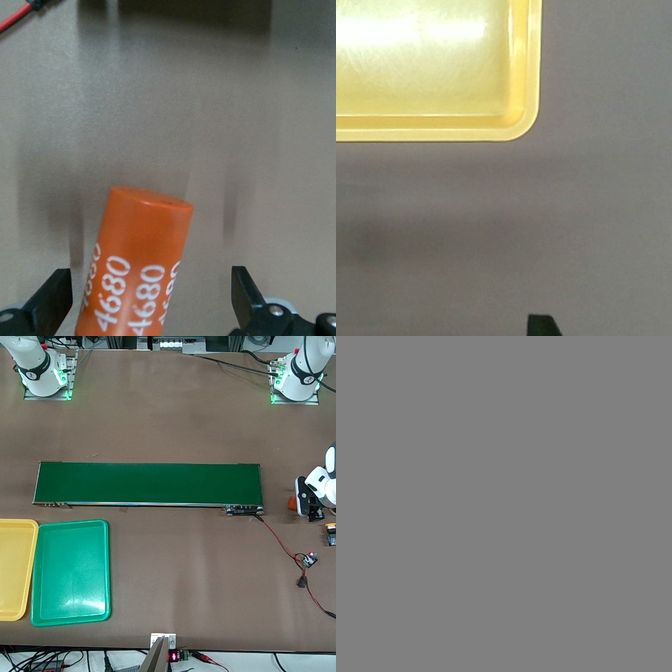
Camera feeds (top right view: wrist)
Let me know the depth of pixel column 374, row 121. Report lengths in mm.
517 millimetres

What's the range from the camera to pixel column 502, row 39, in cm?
53.6 centimetres

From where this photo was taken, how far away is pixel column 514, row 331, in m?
0.601 metres

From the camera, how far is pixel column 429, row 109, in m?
0.535 metres

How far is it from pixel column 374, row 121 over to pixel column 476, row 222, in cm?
16.4 centimetres

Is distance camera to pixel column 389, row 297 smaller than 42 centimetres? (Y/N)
N

